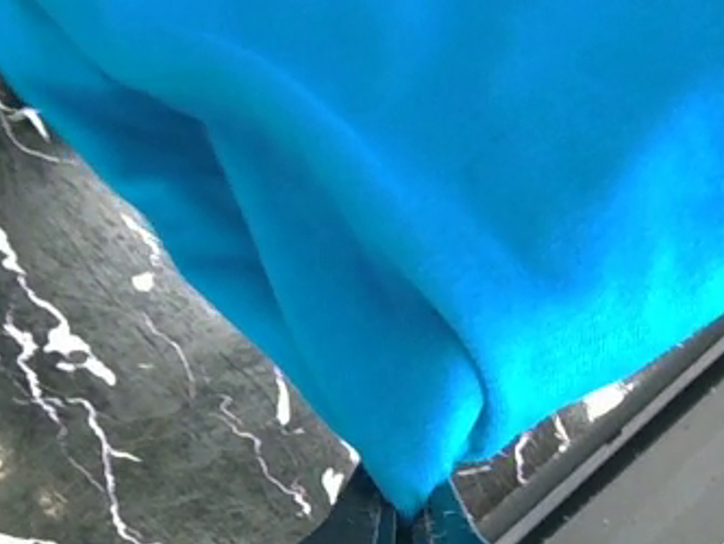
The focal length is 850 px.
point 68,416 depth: 28.2cm
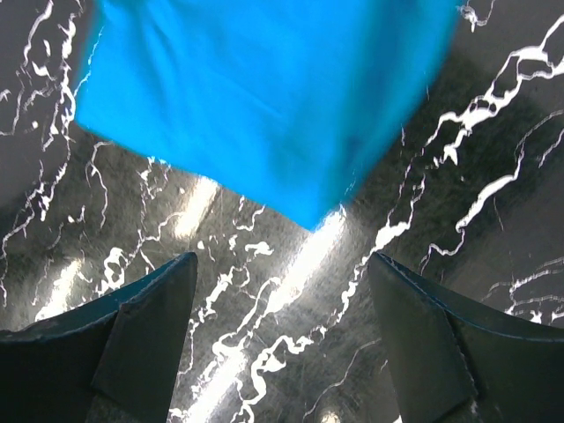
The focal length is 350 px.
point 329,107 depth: 21.4cm
